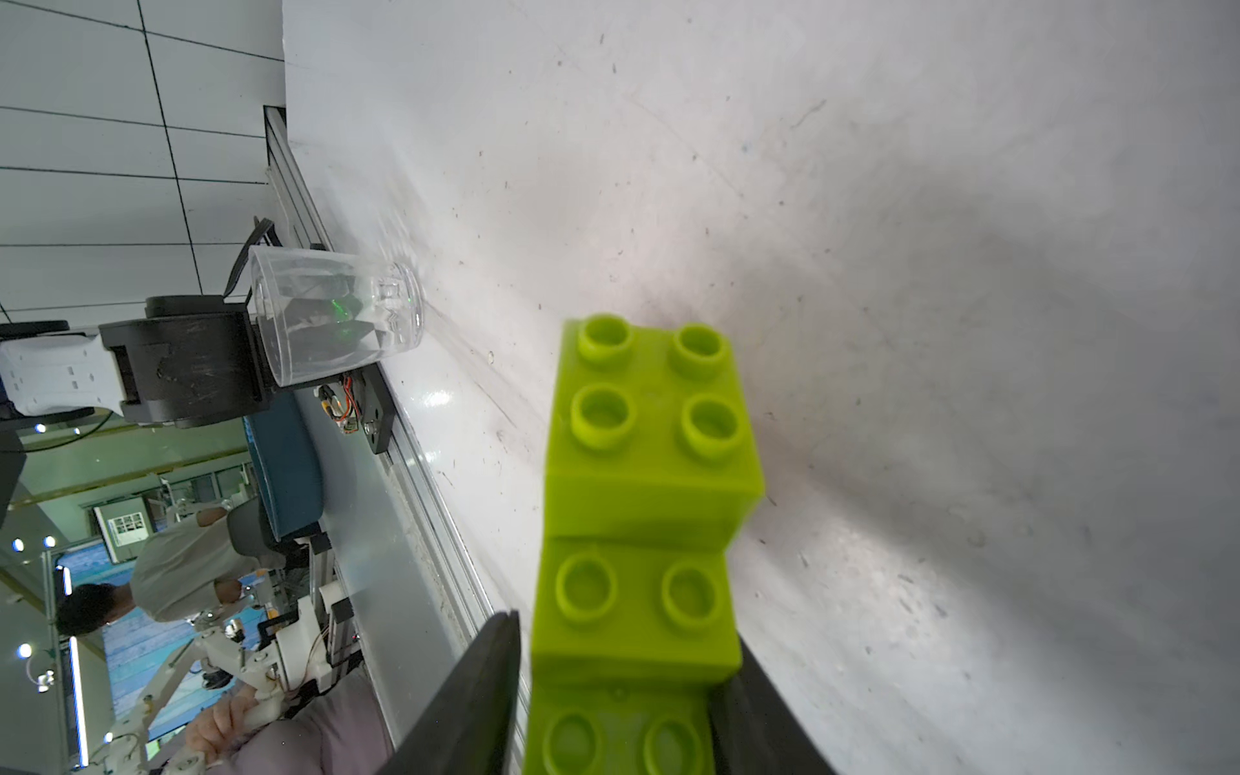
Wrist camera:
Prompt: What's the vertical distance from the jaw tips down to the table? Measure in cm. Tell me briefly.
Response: The tips are 5.4 centimetres up.

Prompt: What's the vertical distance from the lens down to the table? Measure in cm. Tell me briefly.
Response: It's 10.8 centimetres up.

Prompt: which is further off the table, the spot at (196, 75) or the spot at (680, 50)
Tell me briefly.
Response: It's the spot at (196, 75).

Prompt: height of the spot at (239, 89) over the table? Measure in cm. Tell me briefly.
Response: Its height is 2.3 centimetres.

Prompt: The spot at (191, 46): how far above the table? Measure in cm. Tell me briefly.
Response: Its height is 5.7 centimetres.

